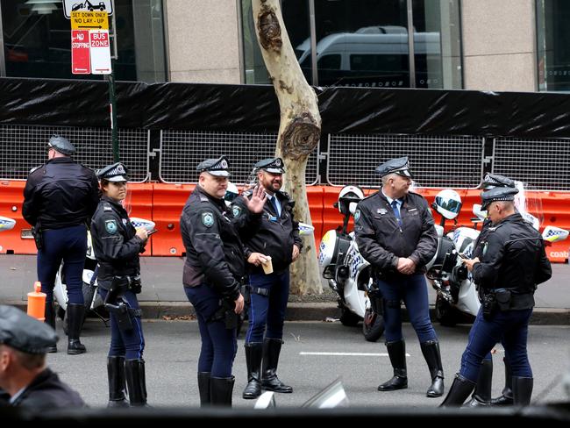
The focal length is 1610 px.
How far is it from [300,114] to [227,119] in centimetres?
511

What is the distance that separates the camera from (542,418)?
381 centimetres

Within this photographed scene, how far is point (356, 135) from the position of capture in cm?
2399

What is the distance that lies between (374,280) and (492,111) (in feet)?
32.6

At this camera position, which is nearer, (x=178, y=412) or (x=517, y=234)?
(x=178, y=412)

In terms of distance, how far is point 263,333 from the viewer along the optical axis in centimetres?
1323

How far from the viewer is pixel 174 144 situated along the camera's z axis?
23.6m

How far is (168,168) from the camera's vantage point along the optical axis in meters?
23.6

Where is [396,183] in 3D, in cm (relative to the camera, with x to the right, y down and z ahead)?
(93, -25, 1346)

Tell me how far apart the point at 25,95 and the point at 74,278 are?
8409 mm

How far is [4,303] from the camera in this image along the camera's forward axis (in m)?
17.9

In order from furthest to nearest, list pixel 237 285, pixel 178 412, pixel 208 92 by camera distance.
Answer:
pixel 208 92
pixel 237 285
pixel 178 412

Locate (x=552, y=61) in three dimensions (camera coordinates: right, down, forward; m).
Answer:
(4.34, -2.48, 26.26)

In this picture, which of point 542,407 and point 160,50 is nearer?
point 542,407

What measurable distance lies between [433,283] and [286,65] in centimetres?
321

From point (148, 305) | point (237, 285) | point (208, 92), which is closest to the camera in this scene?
point (237, 285)

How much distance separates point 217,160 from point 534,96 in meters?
13.1

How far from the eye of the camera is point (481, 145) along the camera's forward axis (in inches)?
949

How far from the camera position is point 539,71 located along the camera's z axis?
2619 centimetres

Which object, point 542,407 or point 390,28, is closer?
point 542,407

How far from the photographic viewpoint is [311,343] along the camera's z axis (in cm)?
1633

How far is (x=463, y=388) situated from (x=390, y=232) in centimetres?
226

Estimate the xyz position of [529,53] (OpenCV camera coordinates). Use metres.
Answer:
(3.93, -2.59, 26.00)
